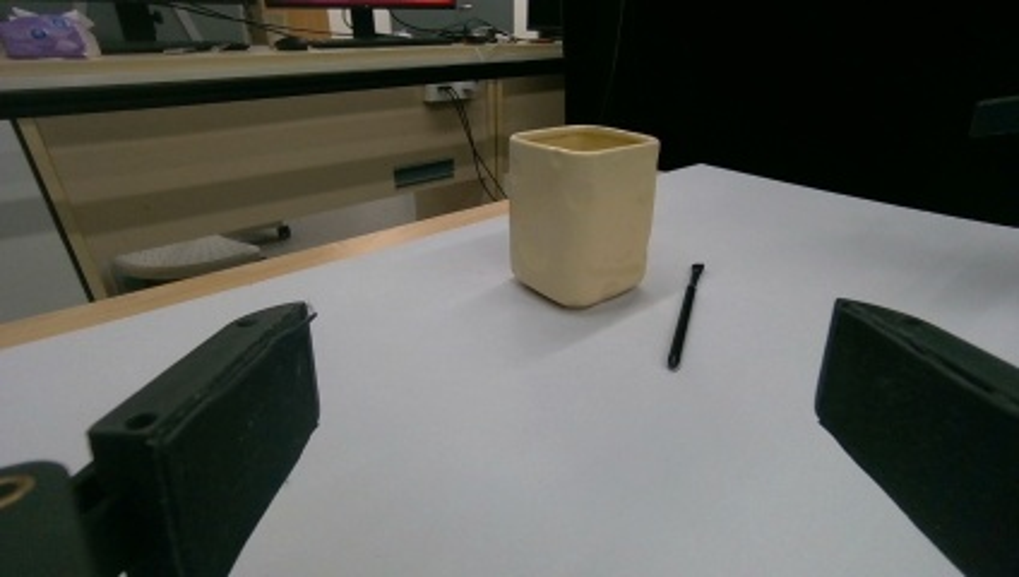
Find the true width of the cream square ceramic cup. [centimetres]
About 9.7 centimetres.
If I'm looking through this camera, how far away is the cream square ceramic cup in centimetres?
Estimated at 30.9 centimetres.
